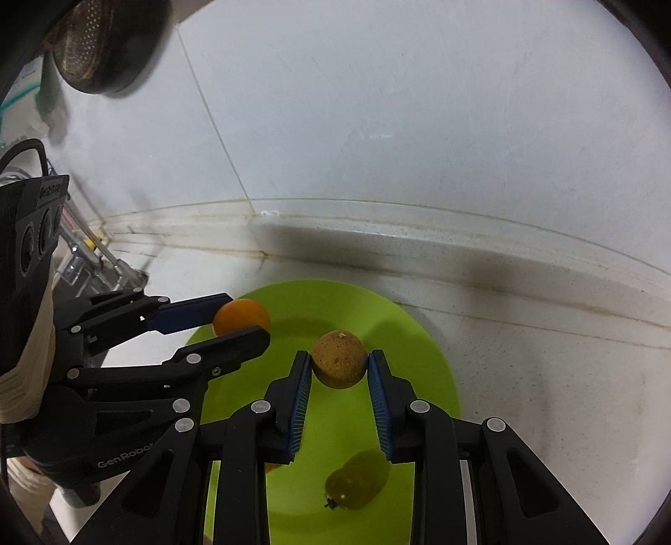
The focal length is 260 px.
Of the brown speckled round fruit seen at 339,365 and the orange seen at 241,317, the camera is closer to the brown speckled round fruit.
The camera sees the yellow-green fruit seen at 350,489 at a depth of 0.106m.
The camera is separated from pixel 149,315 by 0.122m.
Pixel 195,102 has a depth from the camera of 0.143m.
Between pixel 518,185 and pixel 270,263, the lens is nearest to pixel 518,185.
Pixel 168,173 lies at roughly 0.221m from the camera.
